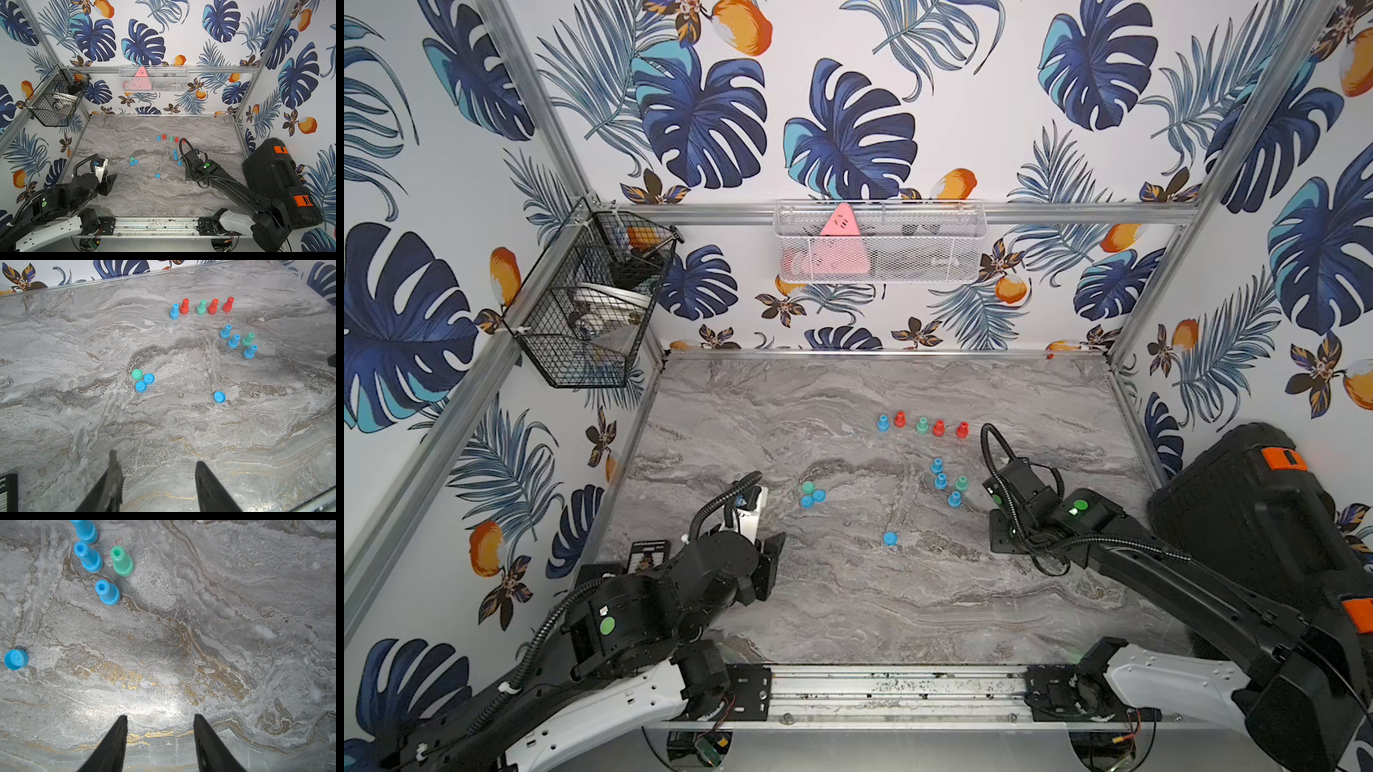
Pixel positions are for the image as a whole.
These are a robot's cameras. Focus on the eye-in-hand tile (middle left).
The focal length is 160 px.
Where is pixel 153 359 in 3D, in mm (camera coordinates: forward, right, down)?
(403, -39, -66)

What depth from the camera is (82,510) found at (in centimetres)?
6.1

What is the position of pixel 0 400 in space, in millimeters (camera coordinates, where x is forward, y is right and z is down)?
(318, -364, 31)

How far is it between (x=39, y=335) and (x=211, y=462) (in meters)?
0.518

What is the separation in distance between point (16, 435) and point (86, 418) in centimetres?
13.2

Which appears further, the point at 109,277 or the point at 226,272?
the point at 226,272

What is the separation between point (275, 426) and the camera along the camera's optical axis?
35.6 cm

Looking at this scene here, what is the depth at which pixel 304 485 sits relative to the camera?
31.1 centimetres

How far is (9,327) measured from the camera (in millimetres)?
405

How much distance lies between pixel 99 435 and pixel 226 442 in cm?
25.8

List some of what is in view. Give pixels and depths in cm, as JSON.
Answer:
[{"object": "lone blue cap", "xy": [219, 396], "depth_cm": 37.3}]

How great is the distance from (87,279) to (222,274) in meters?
0.505

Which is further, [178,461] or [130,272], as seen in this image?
[130,272]

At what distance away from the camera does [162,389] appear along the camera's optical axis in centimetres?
36.8

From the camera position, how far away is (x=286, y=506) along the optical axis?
0.294 metres

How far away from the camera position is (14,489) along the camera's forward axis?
9.94 inches

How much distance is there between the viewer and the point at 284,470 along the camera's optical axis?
0.319m

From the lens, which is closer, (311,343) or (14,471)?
(14,471)
